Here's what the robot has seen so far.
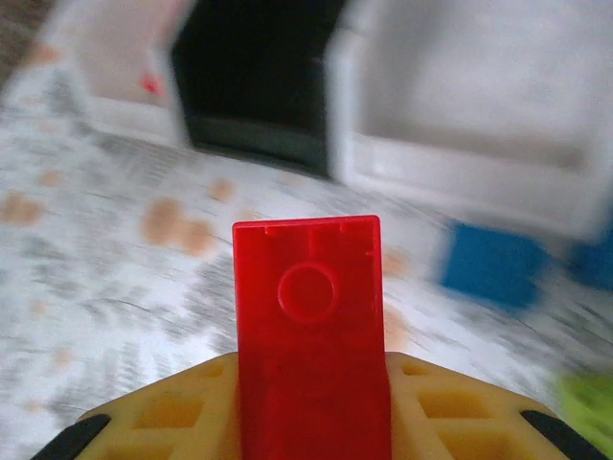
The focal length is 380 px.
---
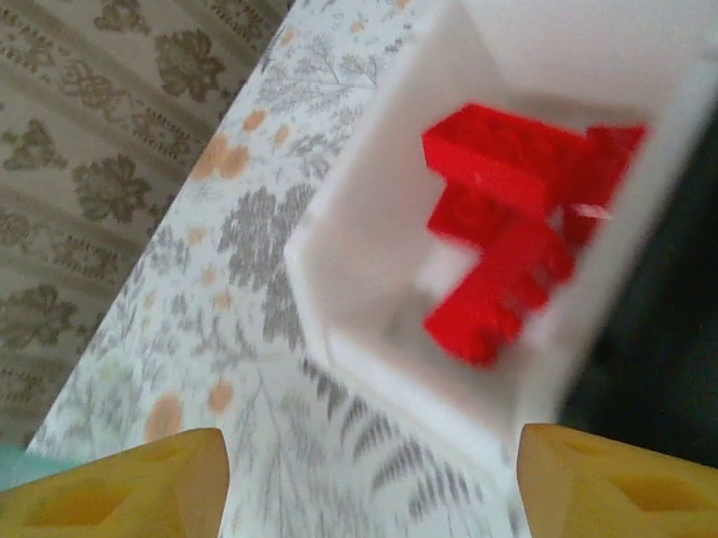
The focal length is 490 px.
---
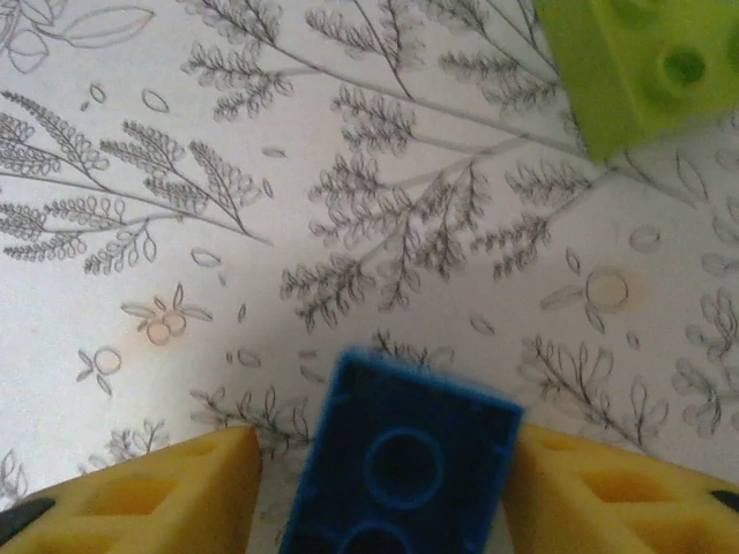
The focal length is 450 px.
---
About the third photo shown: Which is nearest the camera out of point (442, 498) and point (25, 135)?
The nearer to the camera, of point (442, 498) and point (25, 135), is point (442, 498).
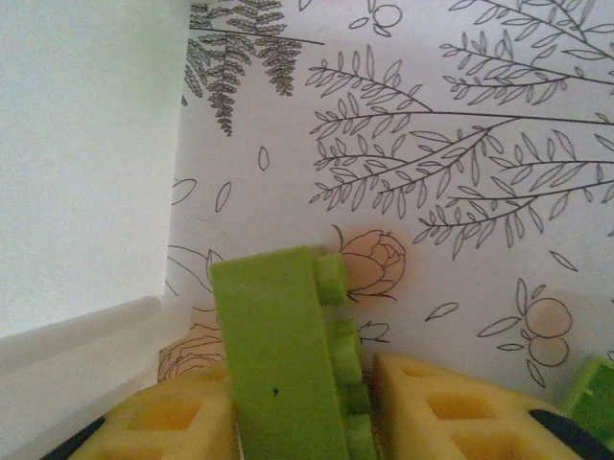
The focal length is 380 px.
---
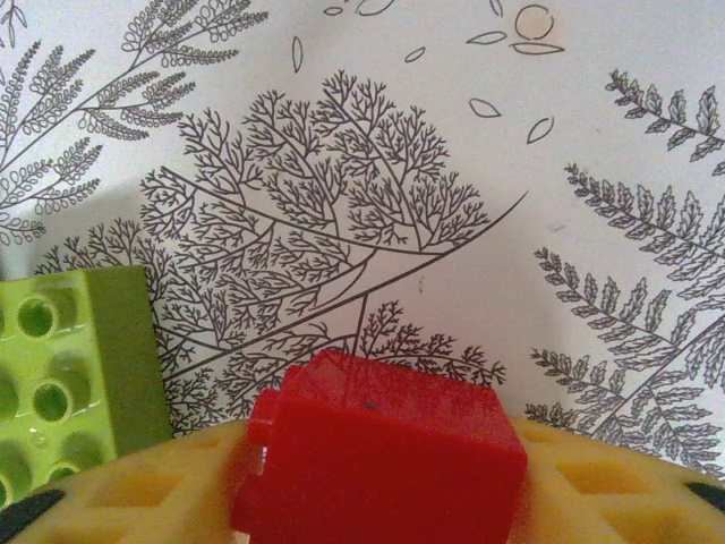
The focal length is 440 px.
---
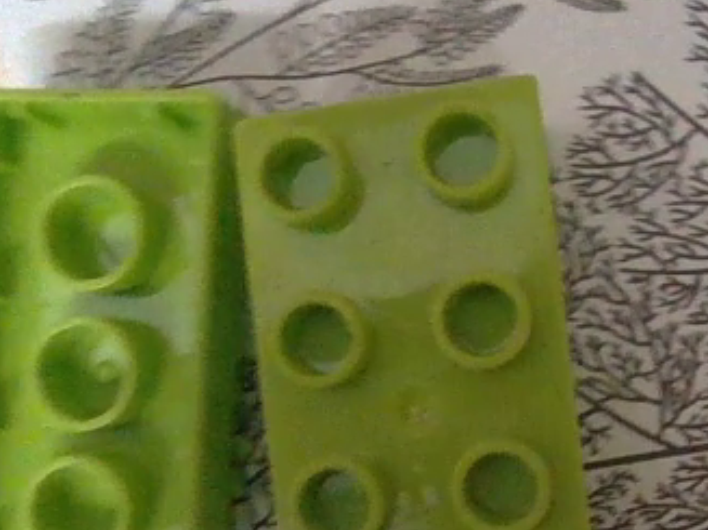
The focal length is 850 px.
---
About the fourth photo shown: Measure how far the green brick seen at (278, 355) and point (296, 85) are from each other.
The straight-line distance between the green brick seen at (278, 355) and point (296, 85) is 69 mm.
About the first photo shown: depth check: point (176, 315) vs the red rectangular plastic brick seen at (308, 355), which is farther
Comparing how far point (176, 315) and the red rectangular plastic brick seen at (308, 355) are from the camera, the farther is point (176, 315).
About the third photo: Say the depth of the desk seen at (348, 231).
The distance from the camera to the desk seen at (348, 231) is 97 mm.
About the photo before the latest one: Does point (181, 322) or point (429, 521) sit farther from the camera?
Of point (181, 322) and point (429, 521), the one with the larger depth is point (181, 322).
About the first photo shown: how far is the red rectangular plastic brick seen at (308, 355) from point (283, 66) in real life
Measured in 3D, the distance from point (283, 66) to the red rectangular plastic brick seen at (308, 355) is 260 mm.
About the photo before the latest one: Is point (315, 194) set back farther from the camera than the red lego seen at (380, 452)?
Yep
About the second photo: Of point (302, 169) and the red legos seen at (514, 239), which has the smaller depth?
Of point (302, 169) and the red legos seen at (514, 239), the camera is closer to the red legos seen at (514, 239).
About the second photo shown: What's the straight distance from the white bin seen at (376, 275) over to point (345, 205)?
Going straight from the white bin seen at (376, 275) to point (345, 205) covers 42 mm.
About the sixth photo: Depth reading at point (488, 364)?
The picture puts point (488, 364) at a depth of 79 mm.
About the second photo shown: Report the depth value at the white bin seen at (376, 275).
Looking through the camera, the white bin seen at (376, 275) is about 230 mm away.
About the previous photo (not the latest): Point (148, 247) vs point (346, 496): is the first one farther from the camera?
Yep
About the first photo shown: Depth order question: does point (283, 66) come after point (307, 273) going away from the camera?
Yep
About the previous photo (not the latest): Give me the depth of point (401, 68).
The range from the camera to point (401, 68) is 93 mm.
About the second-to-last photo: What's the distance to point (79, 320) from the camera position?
From where the picture was taken, point (79, 320) is about 84 mm away.
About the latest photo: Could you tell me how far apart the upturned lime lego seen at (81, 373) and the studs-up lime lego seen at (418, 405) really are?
The Euclidean distance from the upturned lime lego seen at (81, 373) to the studs-up lime lego seen at (418, 405) measures 44 mm.
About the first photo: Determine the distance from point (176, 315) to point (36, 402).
The direct distance between point (176, 315) and point (36, 402) works out to 141 mm.
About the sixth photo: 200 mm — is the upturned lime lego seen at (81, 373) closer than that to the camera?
Yep
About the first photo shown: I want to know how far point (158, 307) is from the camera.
From the lens, point (158, 307) is about 268 mm away.
